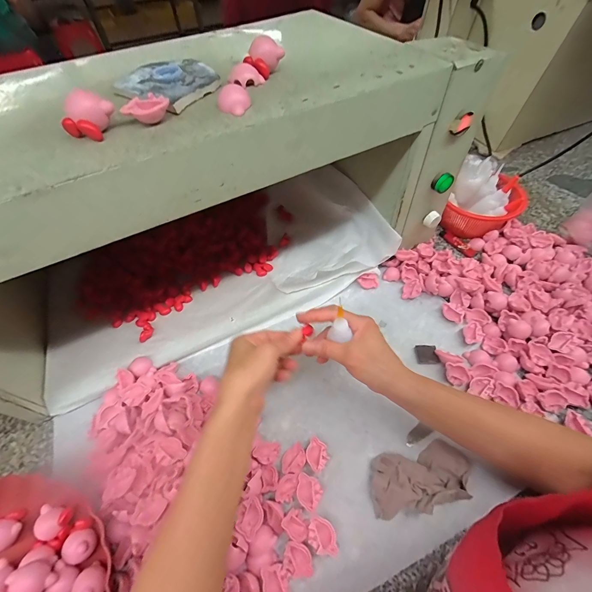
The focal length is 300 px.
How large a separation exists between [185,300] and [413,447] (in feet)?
1.27

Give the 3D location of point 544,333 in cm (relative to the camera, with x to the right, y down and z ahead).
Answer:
(35.5, 5.4, 42.6)

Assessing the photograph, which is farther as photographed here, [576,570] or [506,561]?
[506,561]

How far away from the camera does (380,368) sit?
31.7cm

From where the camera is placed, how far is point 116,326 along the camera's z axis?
463 millimetres

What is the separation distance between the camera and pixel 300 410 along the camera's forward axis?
39.8 centimetres

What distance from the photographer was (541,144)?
0.75 metres

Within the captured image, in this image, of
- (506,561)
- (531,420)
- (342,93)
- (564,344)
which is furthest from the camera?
(564,344)

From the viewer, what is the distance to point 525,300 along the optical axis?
1.465 feet

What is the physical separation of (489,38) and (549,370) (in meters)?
0.75

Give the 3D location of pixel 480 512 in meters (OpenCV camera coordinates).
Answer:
(0.201, 0.237, 0.326)

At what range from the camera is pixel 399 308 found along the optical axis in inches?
19.23

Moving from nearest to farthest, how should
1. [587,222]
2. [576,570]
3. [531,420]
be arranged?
1. [576,570]
2. [531,420]
3. [587,222]

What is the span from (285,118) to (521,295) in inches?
16.80

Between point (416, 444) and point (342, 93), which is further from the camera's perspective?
point (416, 444)

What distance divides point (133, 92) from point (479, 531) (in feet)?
1.52

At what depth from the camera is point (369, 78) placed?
293 millimetres

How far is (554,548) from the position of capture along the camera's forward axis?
0.20m

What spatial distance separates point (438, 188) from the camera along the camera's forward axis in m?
0.43

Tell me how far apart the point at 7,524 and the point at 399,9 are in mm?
1753

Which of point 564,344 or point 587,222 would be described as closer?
point 564,344

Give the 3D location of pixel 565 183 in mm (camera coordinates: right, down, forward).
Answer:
(605, -252, 670)
